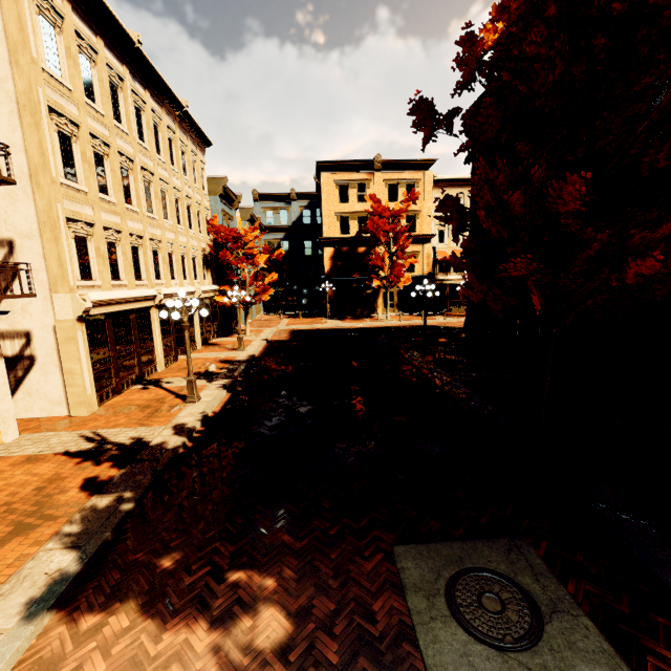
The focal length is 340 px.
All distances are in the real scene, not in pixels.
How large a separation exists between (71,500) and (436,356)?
14.2 metres

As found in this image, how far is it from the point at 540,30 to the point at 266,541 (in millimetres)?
9245

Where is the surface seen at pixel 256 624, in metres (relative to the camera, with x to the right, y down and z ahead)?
(-0.95, 3.45, 4.01)

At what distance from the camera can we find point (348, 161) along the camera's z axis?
105 feet

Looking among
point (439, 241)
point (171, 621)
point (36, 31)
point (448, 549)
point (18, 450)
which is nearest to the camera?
point (171, 621)

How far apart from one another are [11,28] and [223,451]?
12.2 metres

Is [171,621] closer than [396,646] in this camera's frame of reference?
No

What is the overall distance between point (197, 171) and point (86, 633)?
23545 mm

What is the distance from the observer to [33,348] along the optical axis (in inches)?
398

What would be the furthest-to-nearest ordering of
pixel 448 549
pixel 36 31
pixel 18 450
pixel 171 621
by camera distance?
1. pixel 36 31
2. pixel 18 450
3. pixel 448 549
4. pixel 171 621

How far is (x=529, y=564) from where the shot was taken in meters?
4.68

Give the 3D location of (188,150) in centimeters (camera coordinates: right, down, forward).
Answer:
(-882, -1108, 2009)

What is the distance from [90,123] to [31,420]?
386 inches

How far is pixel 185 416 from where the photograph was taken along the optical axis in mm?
10000

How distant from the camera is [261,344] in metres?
21.0

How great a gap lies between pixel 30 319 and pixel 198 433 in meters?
6.23

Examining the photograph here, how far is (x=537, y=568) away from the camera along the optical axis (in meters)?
4.61

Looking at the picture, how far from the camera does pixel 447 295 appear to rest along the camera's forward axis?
1406 inches

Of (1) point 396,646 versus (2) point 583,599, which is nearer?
(1) point 396,646

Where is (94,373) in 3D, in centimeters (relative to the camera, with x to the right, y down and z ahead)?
(-795, 126, 1108)

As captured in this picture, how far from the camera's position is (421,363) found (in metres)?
15.1

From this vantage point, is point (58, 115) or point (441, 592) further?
point (58, 115)

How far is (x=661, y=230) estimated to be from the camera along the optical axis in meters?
5.66
